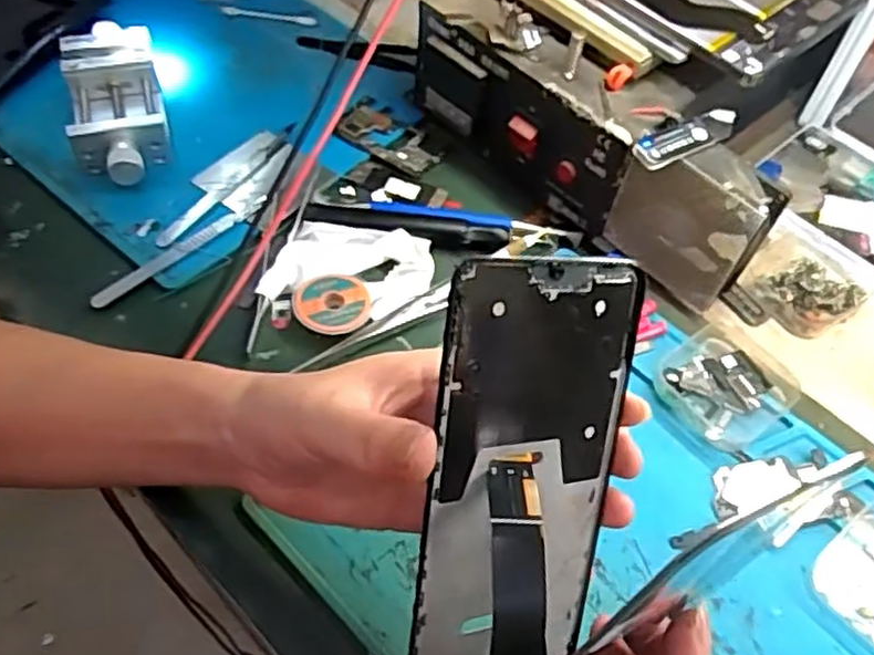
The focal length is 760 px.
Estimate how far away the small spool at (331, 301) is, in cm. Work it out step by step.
Edges: (291, 305), (371, 305)
Real span ~ 4.6 cm
Apparent span = 371 - 291 = 80 px
Depth = focal length * real span / apparent span = 760 * 4.6 / 80 = 43.7 cm
